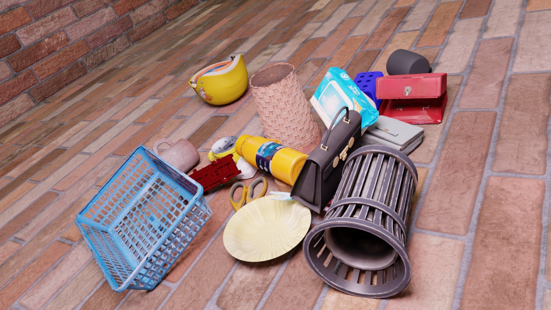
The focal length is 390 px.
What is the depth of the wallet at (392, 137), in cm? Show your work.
Opposite edges: (366, 129), (422, 140)
True span: about 13.5 cm
Span in pixels = sqrt((422 - 366)^2 + (140 - 129)^2) = 57 px
Distance from the camera = focal length * true span / span in pixels = 390 * 13.5 / 57 = 92.4 cm
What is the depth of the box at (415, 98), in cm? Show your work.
Opposite edges: (376, 97), (447, 97)
True span: about 17.7 cm
Span in pixels = 447 - 376 = 71 px
Distance from the camera = focal length * true span / span in pixels = 390 * 17.7 / 71 = 97.2 cm
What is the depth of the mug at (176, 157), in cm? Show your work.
Opposite edges: (160, 139), (196, 164)
True span: about 12.7 cm
Span in pixels = sqrt((196 - 160)^2 + (164 - 139)^2) = 44 px
Distance from the camera = focal length * true span / span in pixels = 390 * 12.7 / 44 = 112.6 cm
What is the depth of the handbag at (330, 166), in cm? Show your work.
Opposite edges: (355, 111), (304, 205)
True span: about 20.9 cm
Span in pixels = sqrt((355 - 304)^2 + (205 - 111)^2) = 107 px
Distance from the camera = focal length * true span / span in pixels = 390 * 20.9 / 107 = 76.2 cm
